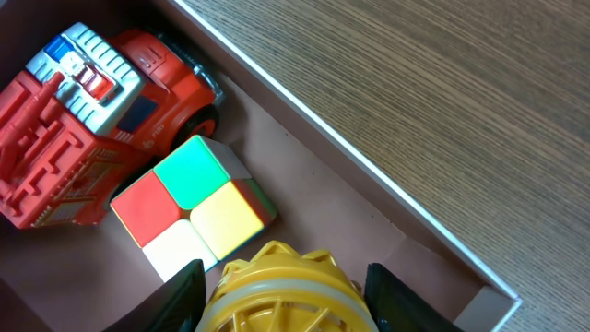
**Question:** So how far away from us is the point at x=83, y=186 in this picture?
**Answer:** Approx. 12.3 cm.

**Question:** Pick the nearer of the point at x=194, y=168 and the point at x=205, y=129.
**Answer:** The point at x=194, y=168.

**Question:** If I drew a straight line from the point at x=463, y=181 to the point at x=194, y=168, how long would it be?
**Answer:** Approx. 14.5 cm.

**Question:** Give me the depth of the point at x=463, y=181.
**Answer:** Approx. 16.9 cm.

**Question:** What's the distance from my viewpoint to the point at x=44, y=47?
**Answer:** Approx. 11.0 cm.

